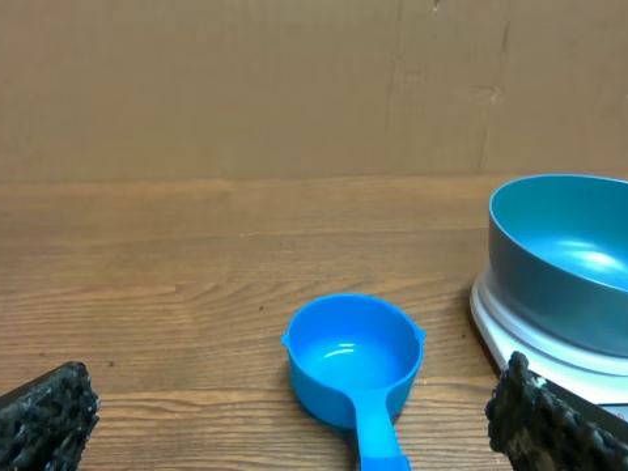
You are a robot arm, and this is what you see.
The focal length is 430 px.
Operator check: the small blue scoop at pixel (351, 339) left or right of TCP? right
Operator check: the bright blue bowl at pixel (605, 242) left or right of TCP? right
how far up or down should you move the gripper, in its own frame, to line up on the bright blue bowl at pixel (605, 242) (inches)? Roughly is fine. 4 in down
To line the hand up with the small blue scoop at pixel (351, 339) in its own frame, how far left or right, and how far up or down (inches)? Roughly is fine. 1 in to the right; 5 in down
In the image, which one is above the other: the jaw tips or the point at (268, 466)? the jaw tips
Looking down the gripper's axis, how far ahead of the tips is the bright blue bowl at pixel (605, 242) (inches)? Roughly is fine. about 10 in
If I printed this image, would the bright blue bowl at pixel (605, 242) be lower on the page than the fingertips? no
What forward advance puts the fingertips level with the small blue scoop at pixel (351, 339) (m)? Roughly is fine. about 0.18 m
